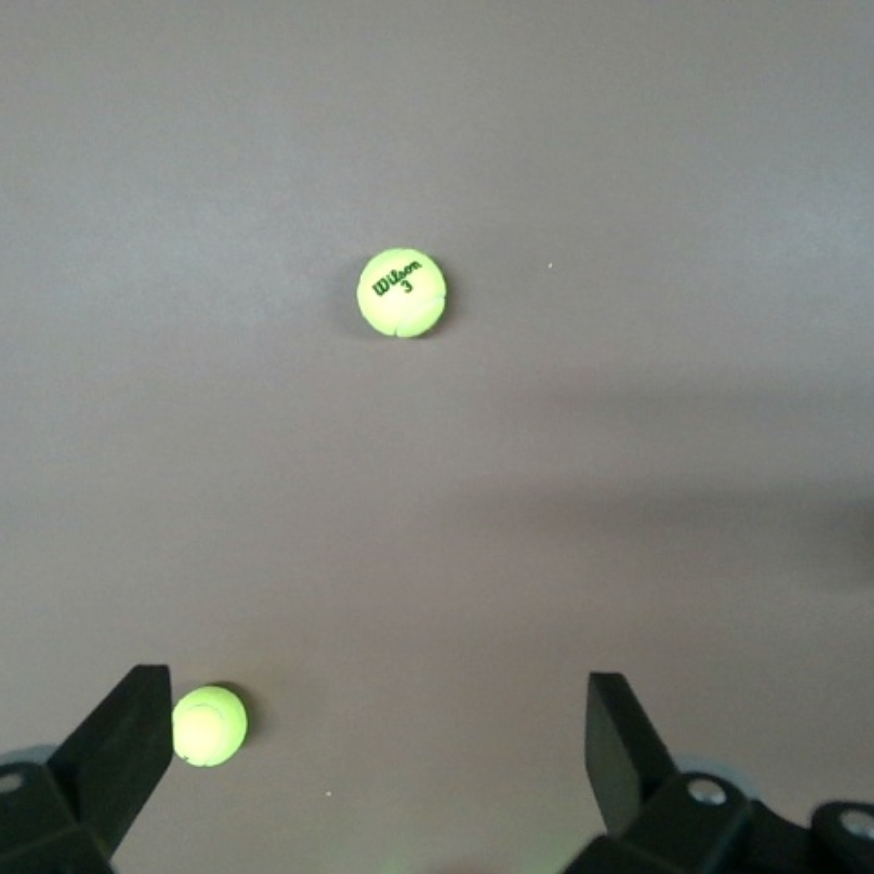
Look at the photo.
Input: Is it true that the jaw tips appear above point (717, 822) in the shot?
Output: yes
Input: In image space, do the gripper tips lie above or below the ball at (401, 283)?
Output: below
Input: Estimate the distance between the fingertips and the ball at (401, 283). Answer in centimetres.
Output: 40.5
